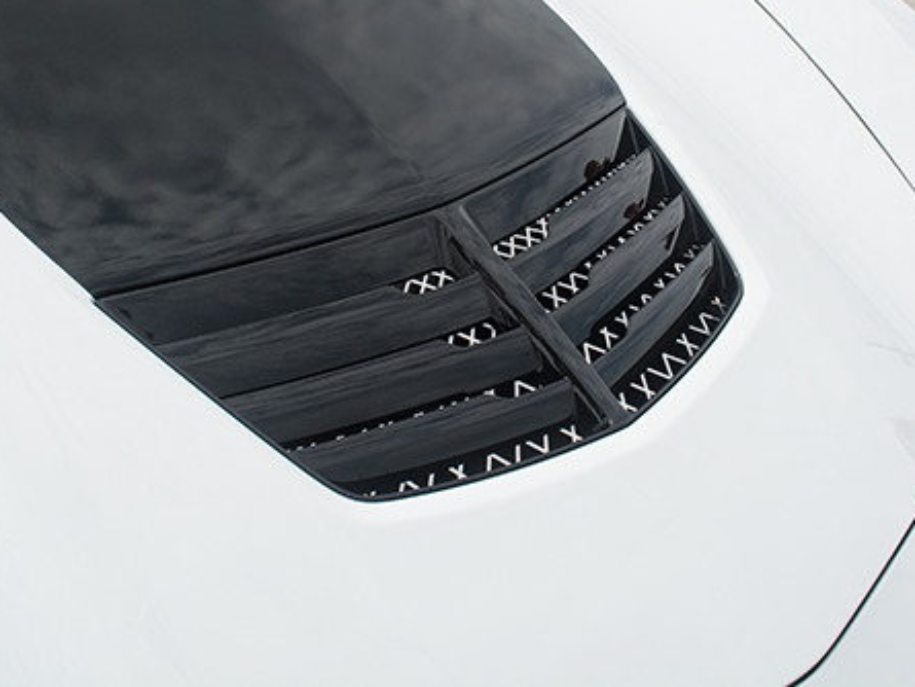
Measure how far the vent center divider bar located at (531, 313) and pixel (23, 519) are from each other.
1.6 ft
How far does the camera sit from the vent slat located at (274, 282)?
4.2 ft
Which is the closer of the two, pixel (420, 42) or pixel (710, 441)?
Pixel (710, 441)
Range to the vent center divider bar?
4.3 ft
How far does the camera sit from pixel (23, 519)?
3.5 ft
Along the viewing direction, how far away is pixel (48, 352)?
3.8 ft
How far does the vent slat located at (274, 282) sit from pixel (420, 42)?
1.2 ft
